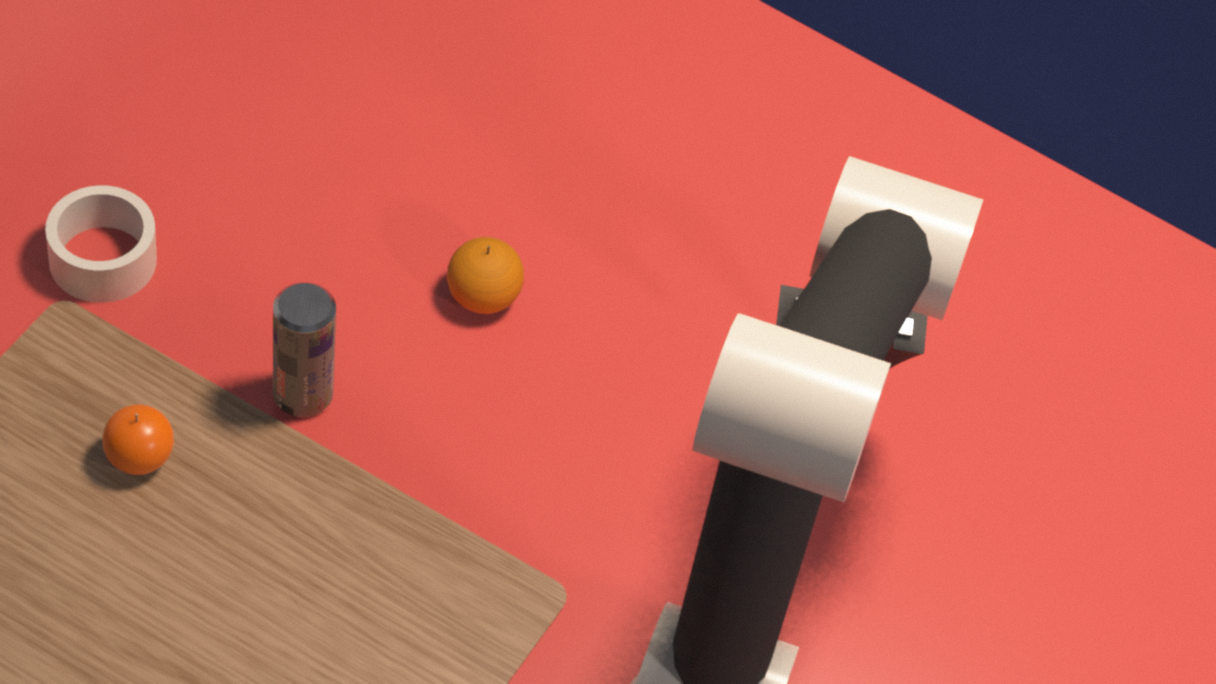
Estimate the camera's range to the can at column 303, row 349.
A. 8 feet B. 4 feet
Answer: A.
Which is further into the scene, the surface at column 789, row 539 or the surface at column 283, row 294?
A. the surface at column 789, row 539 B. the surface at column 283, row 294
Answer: B.
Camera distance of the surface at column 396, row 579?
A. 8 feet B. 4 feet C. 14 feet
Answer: A.
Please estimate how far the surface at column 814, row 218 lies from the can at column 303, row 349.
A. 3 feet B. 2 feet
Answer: B.
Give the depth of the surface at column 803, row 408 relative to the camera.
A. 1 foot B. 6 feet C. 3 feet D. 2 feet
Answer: B.
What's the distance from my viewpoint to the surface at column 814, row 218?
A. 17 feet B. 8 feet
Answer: B.
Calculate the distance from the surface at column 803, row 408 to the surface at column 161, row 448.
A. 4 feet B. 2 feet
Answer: B.
